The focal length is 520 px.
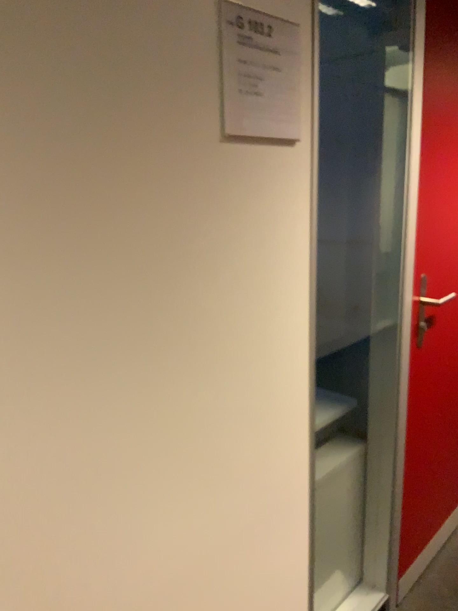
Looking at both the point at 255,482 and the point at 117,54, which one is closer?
the point at 117,54

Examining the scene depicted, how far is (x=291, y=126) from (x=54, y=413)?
684 millimetres

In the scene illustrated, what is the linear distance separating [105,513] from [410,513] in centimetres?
145

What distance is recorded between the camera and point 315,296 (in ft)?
7.89

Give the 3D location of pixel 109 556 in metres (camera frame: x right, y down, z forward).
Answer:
(-0.18, 0.40, 0.81)

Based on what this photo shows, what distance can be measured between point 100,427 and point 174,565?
0.34 meters

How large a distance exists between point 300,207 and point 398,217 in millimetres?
501

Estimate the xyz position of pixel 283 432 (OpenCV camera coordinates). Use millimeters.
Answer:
(122, 291, 1128)

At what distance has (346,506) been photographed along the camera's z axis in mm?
1614

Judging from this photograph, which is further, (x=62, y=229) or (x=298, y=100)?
(x=298, y=100)

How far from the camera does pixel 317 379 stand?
2.72m

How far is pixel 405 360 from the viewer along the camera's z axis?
1583mm

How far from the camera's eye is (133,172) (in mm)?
750

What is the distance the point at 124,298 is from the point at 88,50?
338 millimetres

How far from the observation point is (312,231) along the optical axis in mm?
1143

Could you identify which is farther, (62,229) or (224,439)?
(224,439)

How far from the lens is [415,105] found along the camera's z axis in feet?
4.60

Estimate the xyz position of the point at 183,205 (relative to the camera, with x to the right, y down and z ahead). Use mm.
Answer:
(-71, -150, 830)

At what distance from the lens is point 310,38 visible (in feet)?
3.39

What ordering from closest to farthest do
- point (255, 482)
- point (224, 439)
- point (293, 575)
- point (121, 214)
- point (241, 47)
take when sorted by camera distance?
point (121, 214)
point (241, 47)
point (224, 439)
point (255, 482)
point (293, 575)

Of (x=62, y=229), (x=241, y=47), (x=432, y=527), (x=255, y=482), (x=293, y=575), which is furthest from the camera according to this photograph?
(x=432, y=527)

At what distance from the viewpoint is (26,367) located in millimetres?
667

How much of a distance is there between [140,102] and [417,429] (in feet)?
4.72
